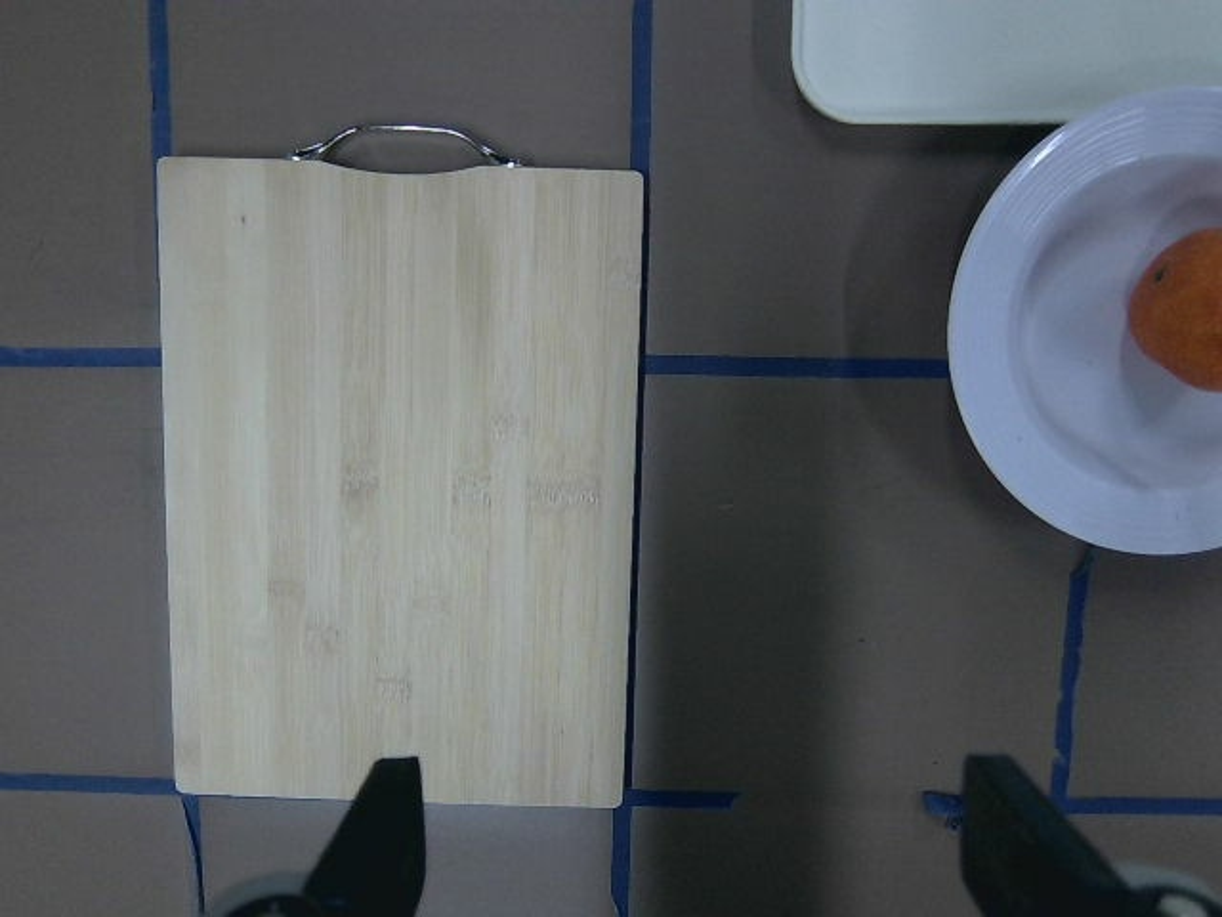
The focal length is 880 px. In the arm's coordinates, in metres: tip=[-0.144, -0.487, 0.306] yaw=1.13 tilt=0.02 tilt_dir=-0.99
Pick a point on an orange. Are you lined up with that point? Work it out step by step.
Orange: at (1177, 295)
Going straight down, the gripper lands at: (646, 501)
Gap right in the image ≈ 0.244 m
Gap up in the image ≈ 0.100 m
Image right, in the arm's axes = (cos(yaw), sin(yaw)) = (cos(1.13), sin(1.13)) = (0.427, 0.904)
Image up, in the arm's axes = (-sin(yaw), cos(yaw)) = (-0.904, 0.427)
Move = gap right · image right + gap up · image up = 0.244 · (0.427, 0.904) + 0.100 · (-0.904, 0.427) = (0.014, 0.263) m
Goal = tip + move = (-0.144, -0.487) + (0.014, 0.263) = (-0.130, -0.224) m
Distance to move = √(0.014² + 0.263²) = 0.263 m
Lined up (within 0.02 m)? 0.263 ≥ 0.02, so no
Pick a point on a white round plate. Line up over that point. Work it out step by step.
White round plate: at (1089, 430)
Going straight down, the gripper lands at: (646, 501)
Gap right in the image ≈ 0.227 m
Gap up in the image ≈ 0.034 m
Image right, in the arm's axes = (cos(yaw), sin(yaw)) = (cos(1.13), sin(1.13)) = (0.427, 0.904)
Image up, in the arm's axes = (-sin(yaw), cos(yaw)) = (-0.904, 0.427)
Move = gap right · image right + gap up · image up = 0.227 · (0.427, 0.904) + 0.034 · (-0.904, 0.427) = (0.066, 0.220) m
Goal = tip + move = (-0.144, -0.487) + (0.066, 0.220) = (-0.078, -0.267) m
Distance to move = √(0.066² + 0.220²) = 0.230 m
Lined up to begin with (within 0.02 m)? 0.230 ≥ 0.02, so no
